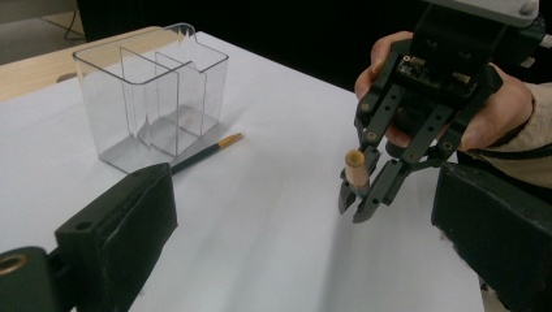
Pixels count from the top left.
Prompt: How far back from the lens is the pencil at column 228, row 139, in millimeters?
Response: Around 320 millimeters.

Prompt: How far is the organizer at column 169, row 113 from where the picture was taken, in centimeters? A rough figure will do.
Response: Around 24 centimeters.

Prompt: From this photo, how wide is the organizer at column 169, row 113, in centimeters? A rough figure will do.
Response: Around 13 centimeters, I'd say.

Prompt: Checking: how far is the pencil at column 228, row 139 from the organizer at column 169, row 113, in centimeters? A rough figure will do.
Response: Roughly 9 centimeters in a straight line.

